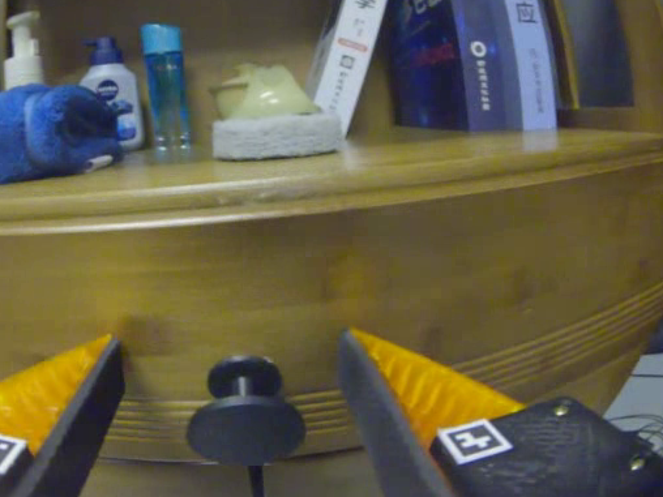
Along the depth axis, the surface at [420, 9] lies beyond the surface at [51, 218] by 19.1 centimetres.
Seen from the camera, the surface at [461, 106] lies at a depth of 31.2 centimetres.
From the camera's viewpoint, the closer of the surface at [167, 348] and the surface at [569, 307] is the surface at [167, 348].
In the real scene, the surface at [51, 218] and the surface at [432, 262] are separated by 14.3 centimetres, point to point.
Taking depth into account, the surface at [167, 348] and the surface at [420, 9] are 36.4 centimetres apart.
